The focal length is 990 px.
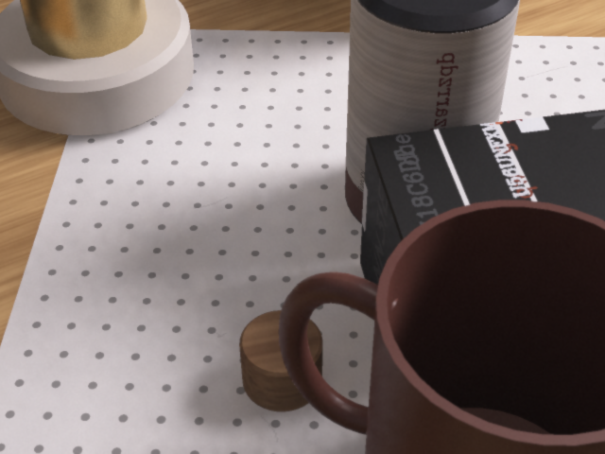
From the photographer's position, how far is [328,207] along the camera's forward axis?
46.7 centimetres

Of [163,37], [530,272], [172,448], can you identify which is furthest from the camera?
[163,37]

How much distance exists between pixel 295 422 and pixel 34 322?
0.402 ft

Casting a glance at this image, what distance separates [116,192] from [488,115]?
7.20 inches

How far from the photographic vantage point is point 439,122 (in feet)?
1.293

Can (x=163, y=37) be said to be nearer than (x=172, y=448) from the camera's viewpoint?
No

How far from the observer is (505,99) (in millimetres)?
523

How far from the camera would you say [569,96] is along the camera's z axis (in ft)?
1.721

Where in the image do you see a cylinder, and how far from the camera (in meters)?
(268, 365), 0.372 meters

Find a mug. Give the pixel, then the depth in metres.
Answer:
(508, 338), 0.351 metres

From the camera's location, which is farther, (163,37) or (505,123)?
(163,37)

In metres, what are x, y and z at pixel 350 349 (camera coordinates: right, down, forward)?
(0.020, 0.051, 0.409)

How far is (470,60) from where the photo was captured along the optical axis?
0.375 metres

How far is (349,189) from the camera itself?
45.2cm

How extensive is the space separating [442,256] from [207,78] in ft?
0.857

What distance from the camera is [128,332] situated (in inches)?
16.36

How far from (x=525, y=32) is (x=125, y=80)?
234mm

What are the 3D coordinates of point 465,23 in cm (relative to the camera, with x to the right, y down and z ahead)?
(6.0, -7.5, 36.4)

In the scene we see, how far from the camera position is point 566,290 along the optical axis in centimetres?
32.4
